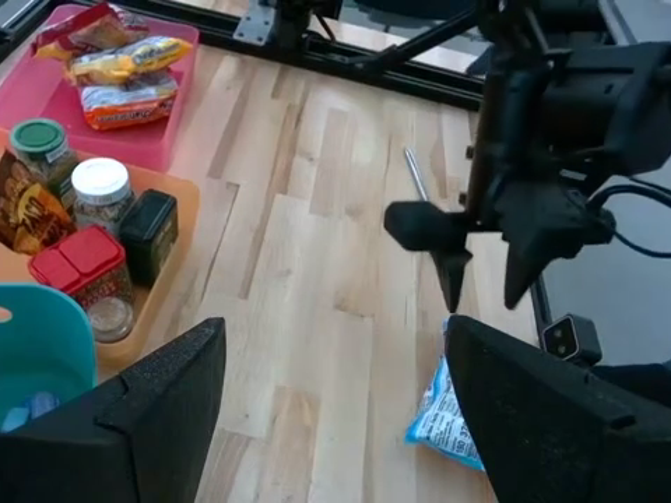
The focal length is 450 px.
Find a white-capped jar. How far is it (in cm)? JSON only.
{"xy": [105, 197], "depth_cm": 37.6}
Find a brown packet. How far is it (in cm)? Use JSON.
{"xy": [24, 218], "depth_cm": 37.8}
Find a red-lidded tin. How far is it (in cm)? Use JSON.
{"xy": [77, 266], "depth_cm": 35.7}
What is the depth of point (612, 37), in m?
0.319
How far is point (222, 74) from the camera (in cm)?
67.7
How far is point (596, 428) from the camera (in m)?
0.061
